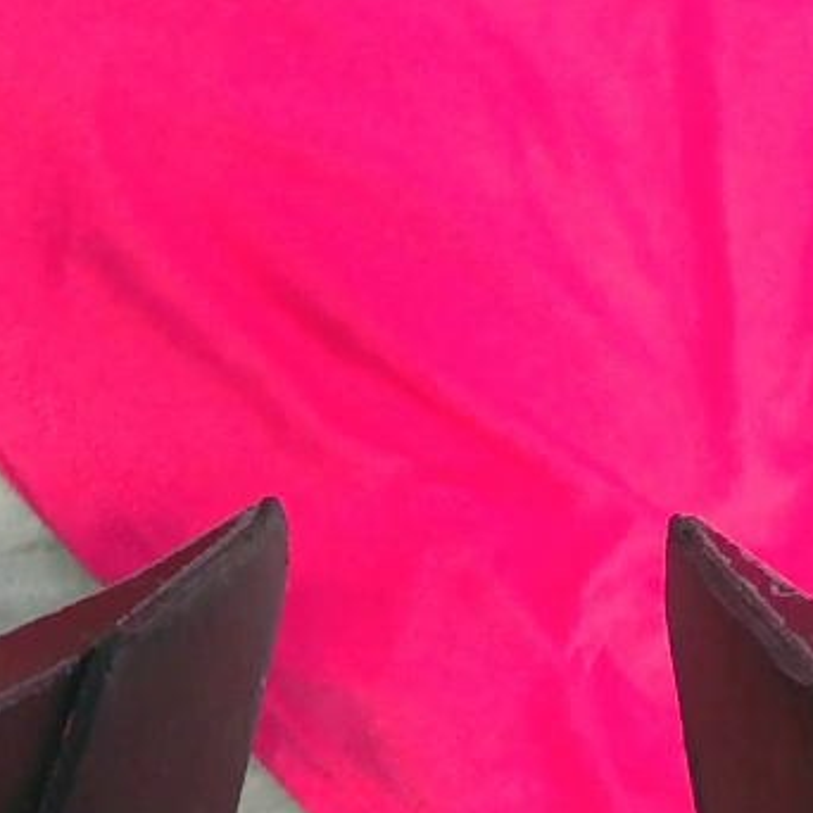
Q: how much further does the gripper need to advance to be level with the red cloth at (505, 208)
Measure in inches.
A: 6.7
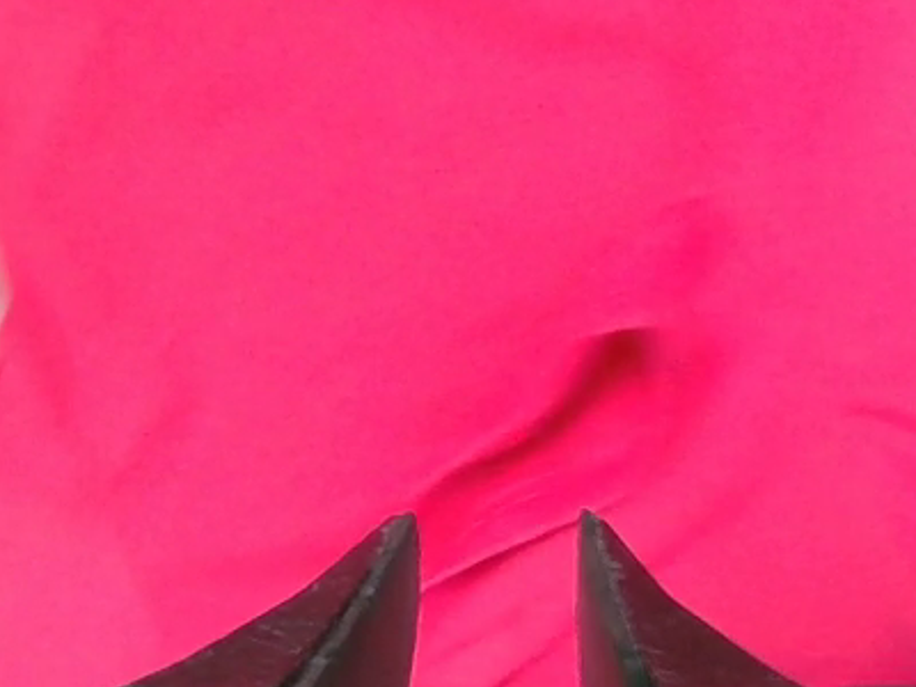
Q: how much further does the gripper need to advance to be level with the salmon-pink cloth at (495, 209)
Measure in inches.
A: 6.1
